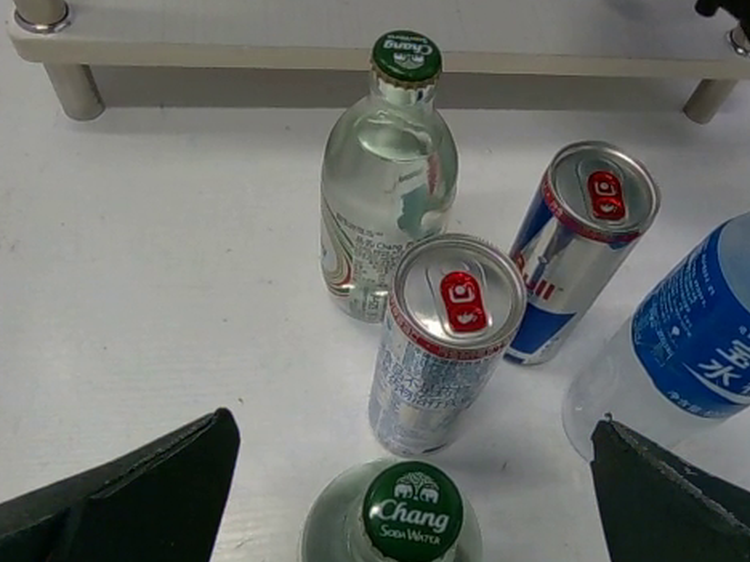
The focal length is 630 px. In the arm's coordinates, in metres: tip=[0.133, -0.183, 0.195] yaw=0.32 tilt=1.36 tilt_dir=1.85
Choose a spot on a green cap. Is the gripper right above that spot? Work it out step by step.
Green cap: at (412, 509)
Where the gripper would land: (398, 459)
Error right in the picture ≈ 0.004 m
Error up in the picture ≈ -0.014 m
Picture right, in the arm's axes = (cos(yaw), sin(yaw)) = (cos(0.32), sin(0.32)) = (0.949, 0.315)
Picture up, in the arm's axes = (-sin(yaw), cos(yaw)) = (-0.315, 0.949)
Move = error right × picture right + error up × picture up = 0.004 × (0.949, 0.315) + (-0.014) × (-0.315, 0.949) = (0.008, -0.012) m
New position = tip + move = (0.133, -0.183) + (0.008, -0.012) = (0.141, -0.195) m
Distance to move = √(0.008² + (-0.012)²) = 0.014 m
Lined up (within 0.02 m)? 0.014 < 0.02, so yes
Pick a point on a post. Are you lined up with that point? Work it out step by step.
Post: at (42, 10)
Where the gripper would land: (398, 459)
Error right in the picture ≈ -0.195 m
Error up in the picture ≈ 0.272 m
Picture right, in the arm's axes = (cos(yaw), sin(yaw)) = (cos(0.32), sin(0.32)) = (0.949, 0.315)
Picture up, in the arm's axes = (-sin(yaw), cos(yaw)) = (-0.315, 0.949)
Move = error right × picture right + error up × picture up = -0.195 × (0.949, 0.315) + 0.272 × (-0.315, 0.949) = (-0.271, 0.197) m
New position = tip + move = (0.133, -0.183) + (-0.271, 0.197) = (-0.138, 0.014) m
Distance to move = √((-0.271)² + 0.197²) = 0.335 m
Lined up (within 0.02 m)? 0.335 ≥ 0.02, so no
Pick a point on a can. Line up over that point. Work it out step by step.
Can: at (596, 197)
Where the gripper would land: (398, 459)
Error right in the picture ≈ 0.085 m
Error up in the picture ≈ 0.134 m
Picture right, in the arm's axes = (cos(yaw), sin(yaw)) = (cos(0.32), sin(0.32)) = (0.949, 0.315)
Picture up, in the arm's axes = (-sin(yaw), cos(yaw)) = (-0.315, 0.949)
Move = error right × picture right + error up × picture up = 0.085 × (0.949, 0.315) + 0.134 × (-0.315, 0.949) = (0.038, 0.154) m
New position = tip + move = (0.133, -0.183) + (0.038, 0.154) = (0.171, -0.029) m
Distance to move = √(0.038² + 0.154²) = 0.159 m
Lined up before the move (within 0.02 m)? 0.159 ≥ 0.02, so no
